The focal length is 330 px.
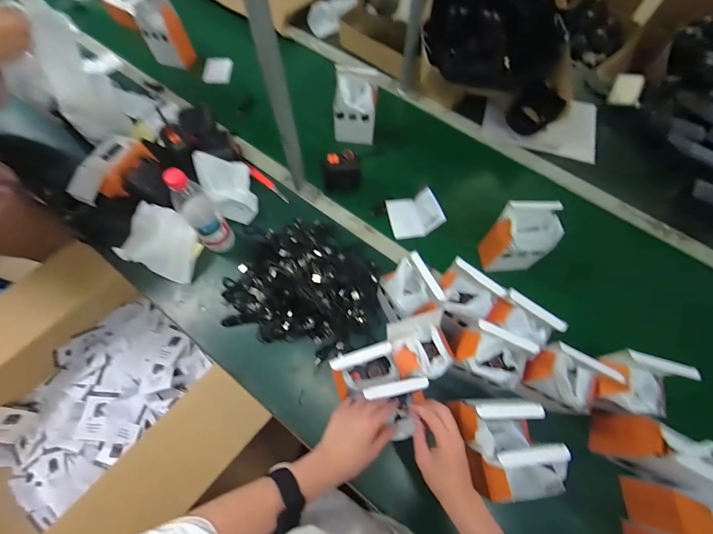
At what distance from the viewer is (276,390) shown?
64.5 centimetres

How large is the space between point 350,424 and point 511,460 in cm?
23.7

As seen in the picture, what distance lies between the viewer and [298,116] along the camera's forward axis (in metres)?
1.11

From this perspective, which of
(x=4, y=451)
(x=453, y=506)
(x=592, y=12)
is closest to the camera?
(x=453, y=506)

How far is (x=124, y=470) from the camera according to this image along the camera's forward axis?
583mm

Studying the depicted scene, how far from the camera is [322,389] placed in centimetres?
62.5

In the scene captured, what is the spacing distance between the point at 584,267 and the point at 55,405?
1196 mm

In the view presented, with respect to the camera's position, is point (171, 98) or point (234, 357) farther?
point (171, 98)

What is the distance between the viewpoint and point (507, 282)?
0.80 metres

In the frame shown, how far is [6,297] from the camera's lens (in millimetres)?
754

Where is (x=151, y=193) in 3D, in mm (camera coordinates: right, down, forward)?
(-450, -162, 716)

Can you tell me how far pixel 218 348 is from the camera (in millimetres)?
681

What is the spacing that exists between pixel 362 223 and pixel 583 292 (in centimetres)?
45.9

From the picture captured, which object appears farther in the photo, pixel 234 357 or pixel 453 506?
pixel 234 357

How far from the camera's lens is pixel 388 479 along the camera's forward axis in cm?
61.8

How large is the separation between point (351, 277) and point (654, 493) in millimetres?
601

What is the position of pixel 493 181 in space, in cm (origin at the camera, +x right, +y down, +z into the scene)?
(38.4, -23.9, 91.3)

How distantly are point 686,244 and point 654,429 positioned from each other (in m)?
0.63

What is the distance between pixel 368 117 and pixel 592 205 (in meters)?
0.52

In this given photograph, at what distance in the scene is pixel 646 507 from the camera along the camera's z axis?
512 millimetres

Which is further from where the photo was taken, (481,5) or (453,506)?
(481,5)

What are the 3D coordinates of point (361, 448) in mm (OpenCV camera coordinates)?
(6, 244, 439)

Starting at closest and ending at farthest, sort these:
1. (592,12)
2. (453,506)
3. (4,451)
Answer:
1. (453,506)
2. (4,451)
3. (592,12)
